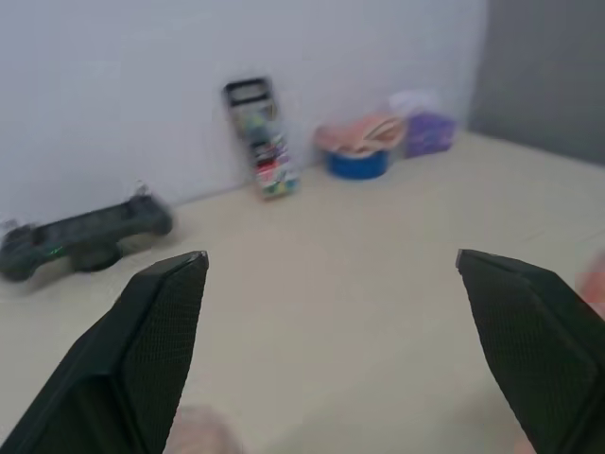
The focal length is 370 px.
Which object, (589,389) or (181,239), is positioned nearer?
(589,389)

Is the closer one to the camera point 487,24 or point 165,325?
point 165,325

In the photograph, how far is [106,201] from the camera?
22.93 inches

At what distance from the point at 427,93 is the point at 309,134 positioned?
26.6 centimetres

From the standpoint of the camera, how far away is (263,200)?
2.121 feet

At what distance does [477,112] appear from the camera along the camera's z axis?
914 mm

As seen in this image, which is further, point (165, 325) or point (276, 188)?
point (276, 188)

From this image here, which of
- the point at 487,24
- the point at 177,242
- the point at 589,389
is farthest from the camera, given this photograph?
the point at 487,24

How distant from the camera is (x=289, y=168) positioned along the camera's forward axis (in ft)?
2.094

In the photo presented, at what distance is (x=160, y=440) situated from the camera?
0.072m

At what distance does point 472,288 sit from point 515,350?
0.076 ft

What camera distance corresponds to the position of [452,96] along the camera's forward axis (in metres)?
0.887

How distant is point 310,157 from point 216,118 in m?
0.208

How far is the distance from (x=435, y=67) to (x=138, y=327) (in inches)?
35.92

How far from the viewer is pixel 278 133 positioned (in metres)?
0.635

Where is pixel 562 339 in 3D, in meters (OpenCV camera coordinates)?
(0.045, 0.019, 0.063)

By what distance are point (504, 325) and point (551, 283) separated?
0.046 ft

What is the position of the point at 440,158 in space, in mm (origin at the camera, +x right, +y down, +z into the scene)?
(279, -141, 748)

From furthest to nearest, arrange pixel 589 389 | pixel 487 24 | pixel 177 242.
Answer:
pixel 487 24
pixel 177 242
pixel 589 389

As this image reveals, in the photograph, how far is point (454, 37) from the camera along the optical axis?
2.698ft

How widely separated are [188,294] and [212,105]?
1.915ft

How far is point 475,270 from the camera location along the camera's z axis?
9.7 cm

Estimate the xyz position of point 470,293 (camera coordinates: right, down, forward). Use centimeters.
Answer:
(4.5, 1.8, 10.0)
